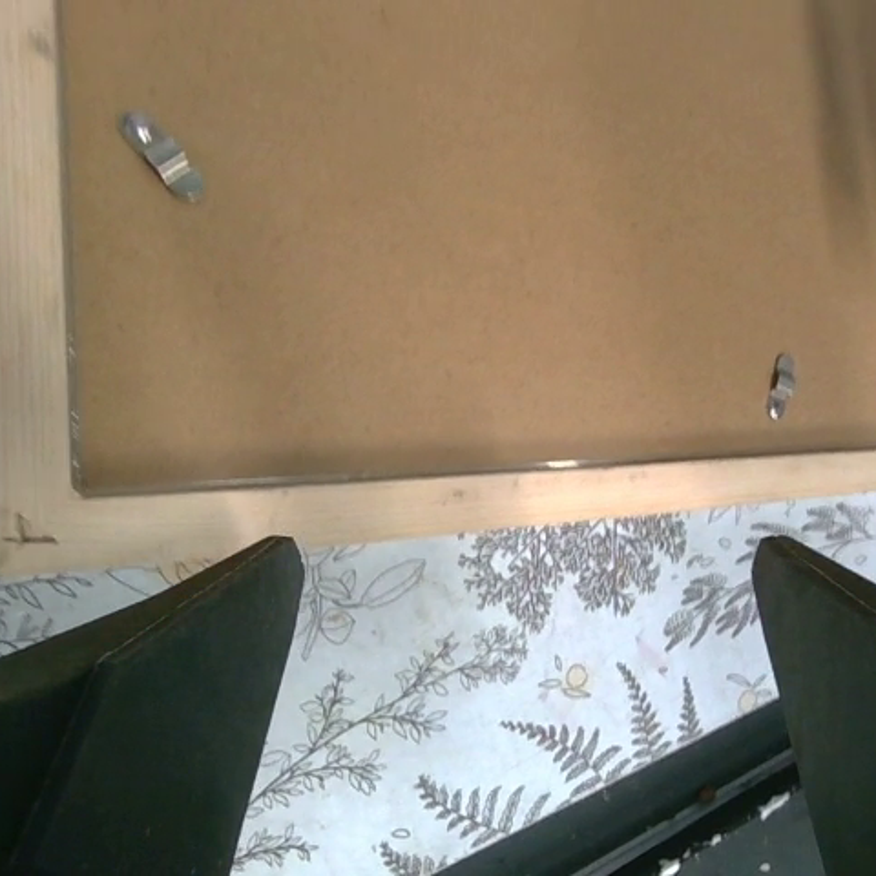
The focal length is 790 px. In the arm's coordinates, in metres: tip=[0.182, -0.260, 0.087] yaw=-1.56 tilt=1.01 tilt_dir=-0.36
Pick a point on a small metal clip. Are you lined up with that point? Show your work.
Small metal clip: at (154, 145)
Spot straight below the gripper: (402, 523)
Offset right in the picture ≈ -0.062 m
Offset up in the picture ≈ 0.092 m
Picture right, in the arm's axes = (cos(yaw), sin(yaw)) = (cos(-1.56), sin(-1.56)) = (0.011, -1.000)
Picture up, in the arm's axes = (-sin(yaw), cos(yaw)) = (1.000, 0.011)
Move = offset right · picture right + offset up · picture up = -0.062 · (0.011, -1.000) + 0.092 · (1.000, 0.011) = (0.091, 0.063) m
New position = tip + move = (0.182, -0.260) + (0.091, 0.063) = (0.273, -0.197) m
Length of the move = √(0.091² + 0.063²) = 0.111 m
Lined up (within 0.02 m)? 0.111 ≥ 0.02, so no
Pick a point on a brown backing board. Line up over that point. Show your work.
Brown backing board: at (557, 201)
Spot straight below the gripper: (402, 523)
Offset right in the picture ≈ 0.048 m
Offset up in the picture ≈ 0.095 m
Picture right, in the arm's axes = (cos(yaw), sin(yaw)) = (cos(-1.56), sin(-1.56)) = (0.011, -1.000)
Picture up, in the arm's axes = (-sin(yaw), cos(yaw)) = (1.000, 0.011)
Move = offset right · picture right + offset up · picture up = 0.048 · (0.011, -1.000) + 0.095 · (1.000, 0.011) = (0.096, -0.047) m
New position = tip + move = (0.182, -0.260) + (0.096, -0.047) = (0.278, -0.307) m
Length of the move = √(0.096² + (-0.047)²) = 0.107 m
Lined up already (within 0.02 m)? 0.107 ≥ 0.02, so no
